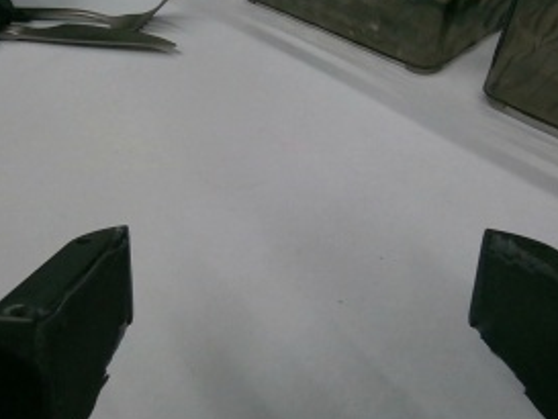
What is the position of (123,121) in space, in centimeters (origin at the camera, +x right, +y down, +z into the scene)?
(-7.8, -4.4, 22.0)

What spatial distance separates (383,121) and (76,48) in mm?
201

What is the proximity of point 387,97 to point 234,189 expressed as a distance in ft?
0.29

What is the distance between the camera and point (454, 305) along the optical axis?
0.14 m

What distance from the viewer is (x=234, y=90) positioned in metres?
0.23

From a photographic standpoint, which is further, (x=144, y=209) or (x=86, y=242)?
(x=144, y=209)

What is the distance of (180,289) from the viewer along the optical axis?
5.98 inches

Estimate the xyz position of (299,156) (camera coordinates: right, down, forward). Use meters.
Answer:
(0.008, -0.023, 0.191)

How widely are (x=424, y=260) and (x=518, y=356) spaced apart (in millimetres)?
69

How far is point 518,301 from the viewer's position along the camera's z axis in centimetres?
8.3

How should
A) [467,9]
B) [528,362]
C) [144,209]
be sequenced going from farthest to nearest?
[467,9]
[144,209]
[528,362]

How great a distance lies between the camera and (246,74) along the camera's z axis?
237mm

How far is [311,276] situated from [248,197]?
4.5 cm

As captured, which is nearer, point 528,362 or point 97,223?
point 528,362

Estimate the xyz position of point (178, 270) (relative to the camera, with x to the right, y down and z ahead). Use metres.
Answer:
(-0.036, 0.022, 0.157)

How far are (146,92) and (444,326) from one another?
0.603 feet

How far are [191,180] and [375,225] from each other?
78mm

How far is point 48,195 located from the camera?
189mm

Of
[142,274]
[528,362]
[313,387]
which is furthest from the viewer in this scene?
[142,274]

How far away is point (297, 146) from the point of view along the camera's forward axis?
196 millimetres

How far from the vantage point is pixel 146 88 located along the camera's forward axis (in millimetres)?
238

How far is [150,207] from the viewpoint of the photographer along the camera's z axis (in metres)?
0.18
